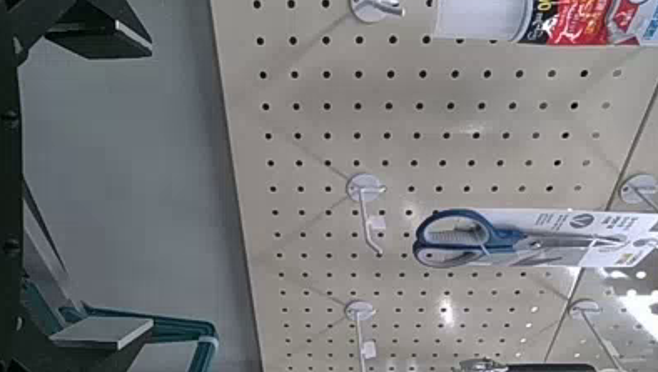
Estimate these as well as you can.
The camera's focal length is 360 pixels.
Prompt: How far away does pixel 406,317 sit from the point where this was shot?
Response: roughly 0.463 metres

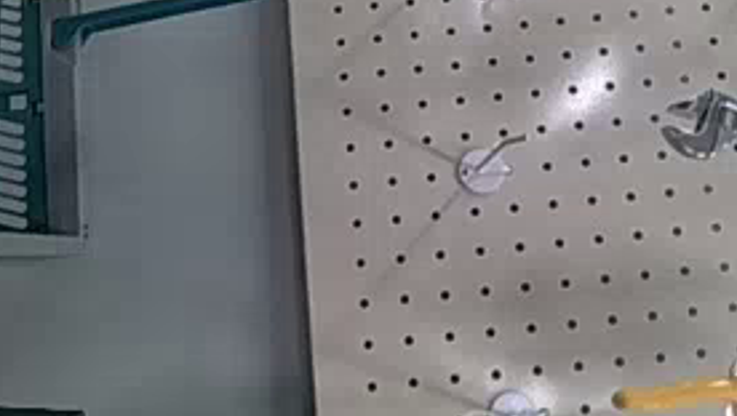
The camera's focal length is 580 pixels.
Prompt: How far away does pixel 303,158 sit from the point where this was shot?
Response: roughly 0.436 metres

